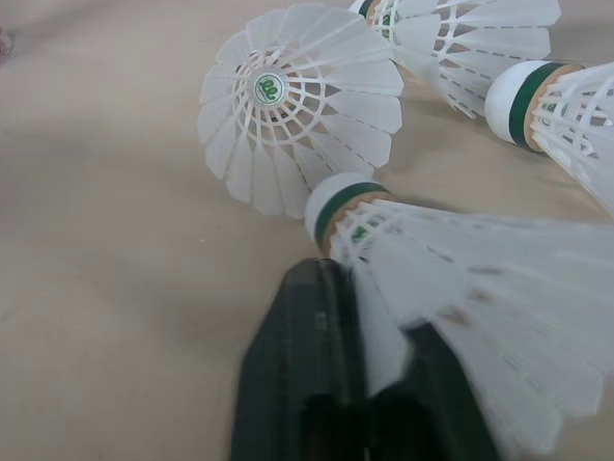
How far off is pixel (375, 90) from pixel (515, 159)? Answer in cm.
The distance is about 5.7 centimetres.

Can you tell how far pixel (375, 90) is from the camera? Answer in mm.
About 137 millimetres.

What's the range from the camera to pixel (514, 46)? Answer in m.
Close to 0.151 metres.

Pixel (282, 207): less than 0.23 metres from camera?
Yes

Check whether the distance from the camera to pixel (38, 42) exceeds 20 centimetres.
Yes

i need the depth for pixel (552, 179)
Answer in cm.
Estimated at 13.8 centimetres.

